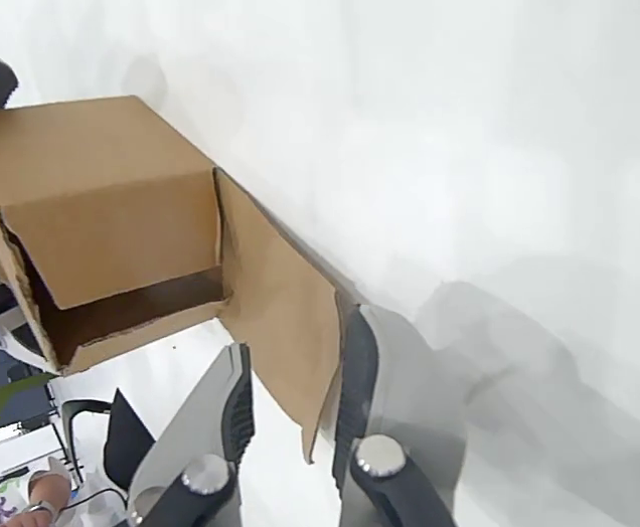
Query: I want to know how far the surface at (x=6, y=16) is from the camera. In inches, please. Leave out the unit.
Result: 15.6
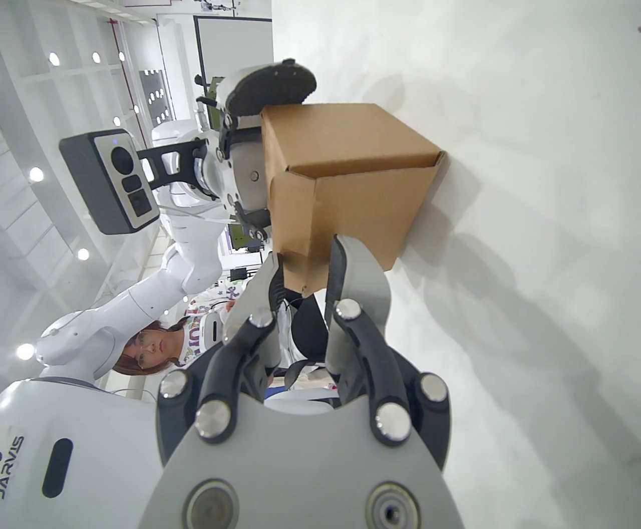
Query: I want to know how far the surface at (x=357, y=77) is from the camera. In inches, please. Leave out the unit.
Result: 7.3
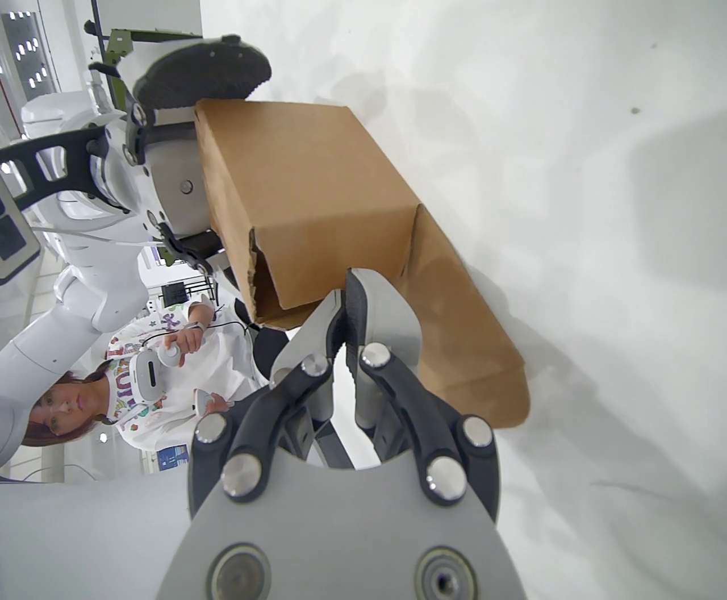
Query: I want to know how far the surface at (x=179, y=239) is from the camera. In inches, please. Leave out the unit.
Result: 7.2
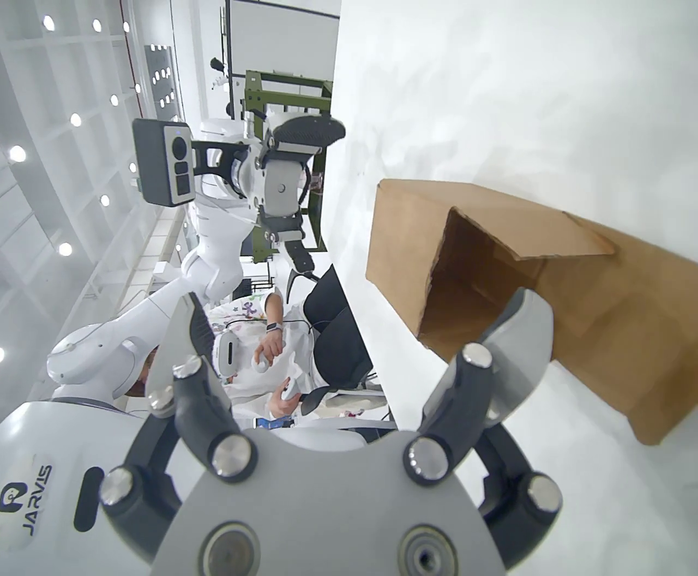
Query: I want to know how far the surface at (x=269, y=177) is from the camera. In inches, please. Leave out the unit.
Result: 9.5
